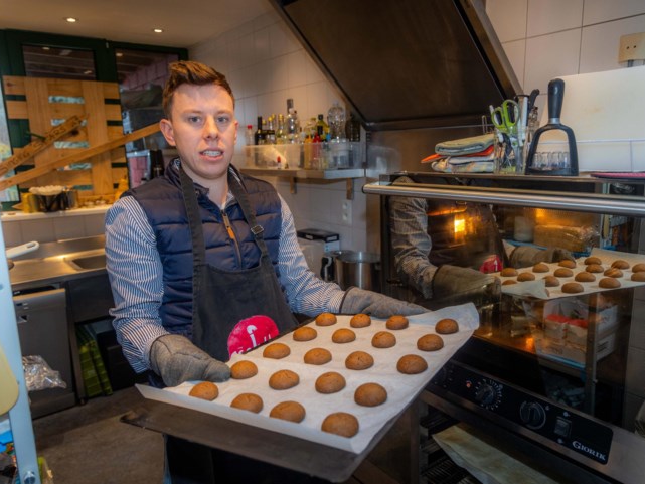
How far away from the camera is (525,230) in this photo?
0.88m

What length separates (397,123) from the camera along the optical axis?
6.45 ft

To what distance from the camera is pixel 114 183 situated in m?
3.51

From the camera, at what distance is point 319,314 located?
131cm

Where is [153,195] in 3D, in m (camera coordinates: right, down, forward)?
(-0.43, -0.12, 1.15)

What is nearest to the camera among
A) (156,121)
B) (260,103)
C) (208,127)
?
(208,127)

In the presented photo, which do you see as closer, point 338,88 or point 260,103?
point 338,88

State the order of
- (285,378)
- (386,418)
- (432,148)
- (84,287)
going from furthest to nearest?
(84,287) → (432,148) → (285,378) → (386,418)

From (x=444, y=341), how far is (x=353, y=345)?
0.71 ft

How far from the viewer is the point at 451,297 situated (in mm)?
1094

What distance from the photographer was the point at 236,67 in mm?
3173

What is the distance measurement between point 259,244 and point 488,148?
642 millimetres

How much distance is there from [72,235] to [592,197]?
321 cm

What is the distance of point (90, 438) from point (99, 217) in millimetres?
1518

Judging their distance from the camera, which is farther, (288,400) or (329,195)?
(329,195)

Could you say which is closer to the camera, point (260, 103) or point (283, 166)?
point (283, 166)

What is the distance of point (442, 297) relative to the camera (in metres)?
1.12

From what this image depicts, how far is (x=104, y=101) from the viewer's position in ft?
11.1

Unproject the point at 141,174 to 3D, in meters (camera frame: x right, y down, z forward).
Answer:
(-1.45, -0.54, 3.69)

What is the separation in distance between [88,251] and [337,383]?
2.65 meters

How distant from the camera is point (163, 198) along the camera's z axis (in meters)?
1.16

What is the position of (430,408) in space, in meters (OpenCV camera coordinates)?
(0.26, 0.40, 1.11)

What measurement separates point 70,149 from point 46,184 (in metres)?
0.30
